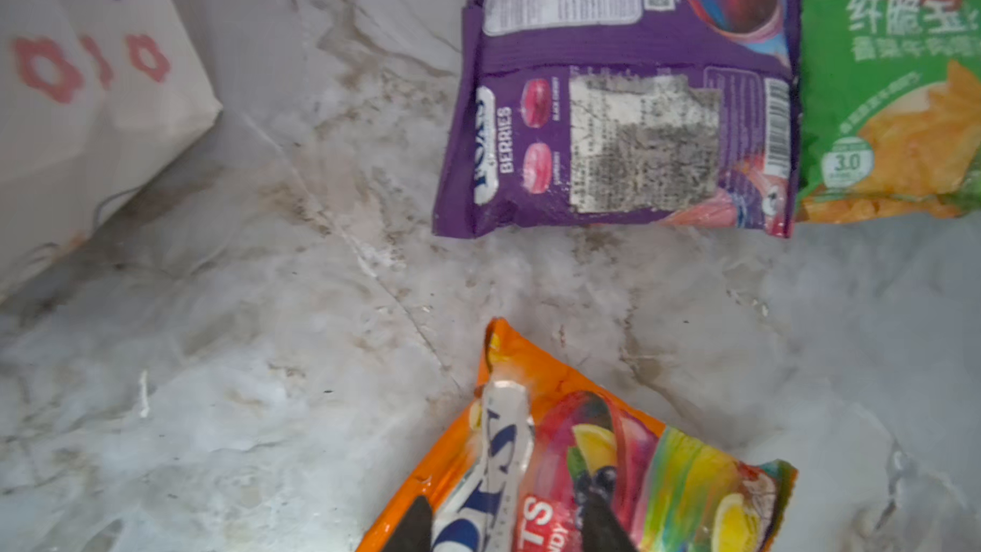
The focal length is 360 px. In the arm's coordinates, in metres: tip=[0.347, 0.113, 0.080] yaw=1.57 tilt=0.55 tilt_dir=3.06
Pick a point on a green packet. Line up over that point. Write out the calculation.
Green packet: at (915, 99)
Going straight down, the gripper lands at: (500, 481)
Gap right in the image ~ 0.173 m
Gap up in the image ~ 0.136 m
Image right, in the arm's axes = (cos(yaw), sin(yaw)) = (cos(1.57), sin(1.57)) = (0.001, 1.000)
Image up, in the arm's axes = (-sin(yaw), cos(yaw)) = (-1.000, 0.001)
Move = gap right * image right + gap up * image up = 0.173 * (0.001, 1.000) + 0.136 * (-1.000, 0.001) = (-0.136, 0.173) m
Goal = tip + move = (0.347, 0.113) + (-0.136, 0.173) = (0.211, 0.286) m
Length of the move = sqrt((-0.136)**2 + 0.173**2) = 0.220 m
Lined up before moving (within 0.02 m)? 0.220 >= 0.02, so no
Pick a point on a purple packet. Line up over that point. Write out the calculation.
Purple packet: at (614, 128)
Going straight down, the gripper lands at: (500, 481)
Gap right in the image ~ 0.045 m
Gap up in the image ~ 0.119 m
Image right, in the arm's axes = (cos(yaw), sin(yaw)) = (cos(1.57), sin(1.57)) = (0.001, 1.000)
Image up, in the arm's axes = (-sin(yaw), cos(yaw)) = (-1.000, 0.001)
Move = gap right * image right + gap up * image up = 0.045 * (0.001, 1.000) + 0.119 * (-1.000, 0.001) = (-0.119, 0.045) m
Goal = tip + move = (0.347, 0.113) + (-0.119, 0.045) = (0.228, 0.158) m
Length of the move = sqrt((-0.119)**2 + 0.045**2) = 0.127 m
Lined up before moving (within 0.02 m)? 0.127 >= 0.02, so no
